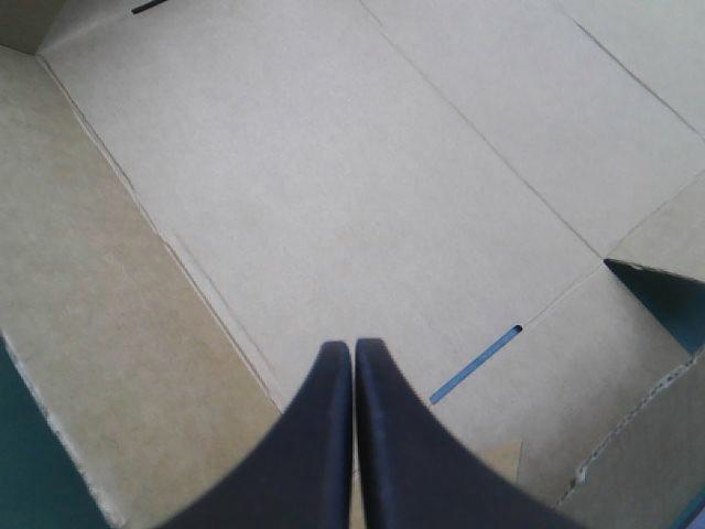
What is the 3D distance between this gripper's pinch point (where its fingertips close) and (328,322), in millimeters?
144

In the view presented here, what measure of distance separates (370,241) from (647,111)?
18.4cm

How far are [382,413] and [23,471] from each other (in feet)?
0.704

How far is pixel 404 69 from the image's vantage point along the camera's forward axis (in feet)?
1.053

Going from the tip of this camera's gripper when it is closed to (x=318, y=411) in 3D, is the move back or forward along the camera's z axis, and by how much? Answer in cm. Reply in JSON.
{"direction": "back", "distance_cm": 3.4}

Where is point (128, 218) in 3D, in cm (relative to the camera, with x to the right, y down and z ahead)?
(-10.5, -0.9, 26.2)

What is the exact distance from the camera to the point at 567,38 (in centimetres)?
33.8

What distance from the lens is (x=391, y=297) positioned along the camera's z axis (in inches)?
10.63

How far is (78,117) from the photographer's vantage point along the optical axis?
29.5cm

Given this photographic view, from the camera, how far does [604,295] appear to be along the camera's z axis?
0.908ft

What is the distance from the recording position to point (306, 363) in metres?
0.255

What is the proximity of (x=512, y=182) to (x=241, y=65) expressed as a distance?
167mm

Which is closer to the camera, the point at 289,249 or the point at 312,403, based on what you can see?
the point at 312,403

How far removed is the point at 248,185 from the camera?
0.288 m

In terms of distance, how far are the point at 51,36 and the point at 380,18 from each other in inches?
7.48

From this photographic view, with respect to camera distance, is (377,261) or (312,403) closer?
(312,403)

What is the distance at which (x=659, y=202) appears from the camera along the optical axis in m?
0.299

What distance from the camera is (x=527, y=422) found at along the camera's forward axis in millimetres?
252

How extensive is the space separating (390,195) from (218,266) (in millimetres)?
96

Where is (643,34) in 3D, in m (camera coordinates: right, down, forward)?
(0.184, -0.126, 0.342)

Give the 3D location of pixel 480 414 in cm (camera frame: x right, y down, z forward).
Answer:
(6.1, 8.2, 25.2)

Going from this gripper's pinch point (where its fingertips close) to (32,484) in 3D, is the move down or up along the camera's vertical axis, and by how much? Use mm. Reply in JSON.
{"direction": "down", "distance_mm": 71}

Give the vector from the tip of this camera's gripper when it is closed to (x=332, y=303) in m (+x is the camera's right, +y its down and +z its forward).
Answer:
(-0.009, 0.001, 0.147)

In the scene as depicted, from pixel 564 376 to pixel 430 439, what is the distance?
0.208 m
